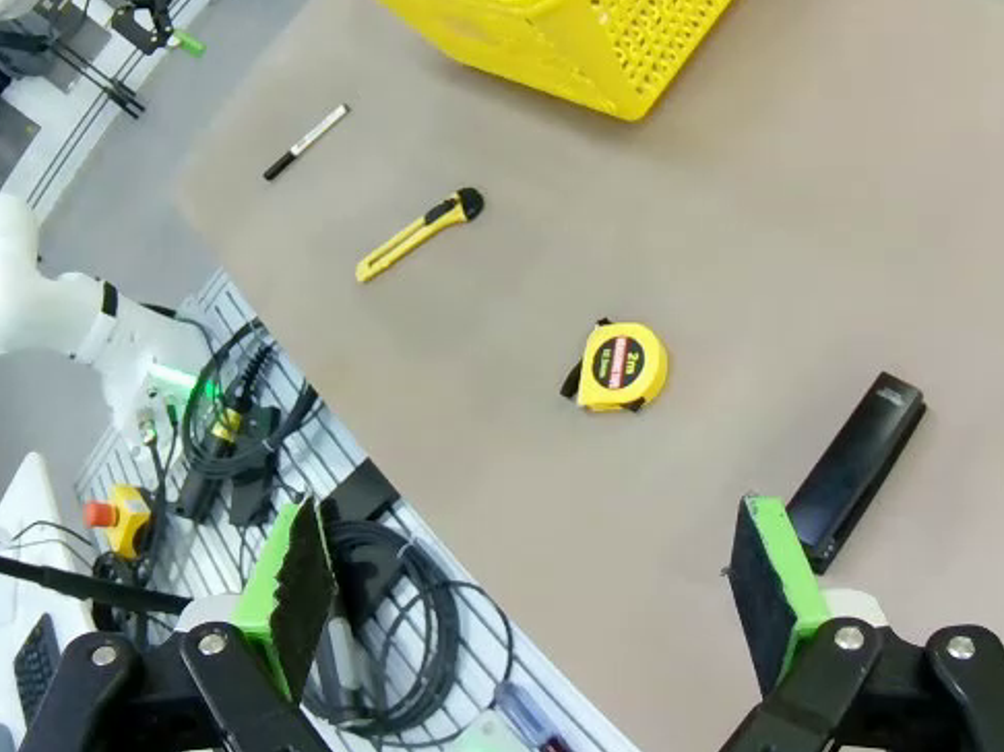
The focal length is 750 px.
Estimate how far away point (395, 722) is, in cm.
62.0
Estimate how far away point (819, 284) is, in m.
0.47
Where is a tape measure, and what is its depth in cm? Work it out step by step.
Pixel: (618, 372)
Edges: (599, 411), (644, 326)
Apparent span = √((644 - 599)² + (411 - 326)²) = 96 px
Physical span ≈ 6.4 cm
Depth = focal length × physical span / apparent span = 750 × 6.4 / 96 = 50.0 cm
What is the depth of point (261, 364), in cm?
96.1
